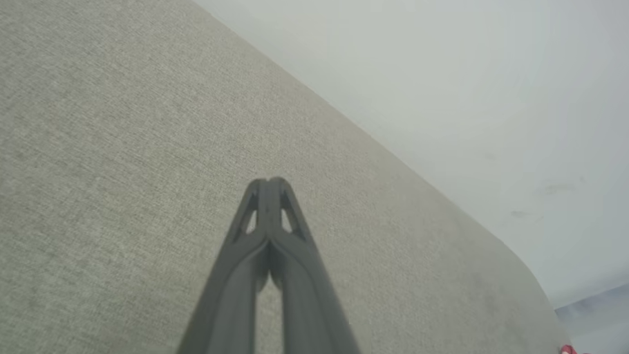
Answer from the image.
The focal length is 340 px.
1. Point (107, 90) or point (419, 31), which one's closer? Return JSON.
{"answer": "point (107, 90)"}
2. Which is closer to the camera if you compare point (312, 125) and point (363, 222)? Return JSON.
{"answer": "point (363, 222)"}
3. depth of point (126, 207)
[centimeters] Return JSON.
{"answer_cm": 17.5}
4. depth of point (442, 315)
[centimeters] Return JSON.
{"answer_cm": 32.7}
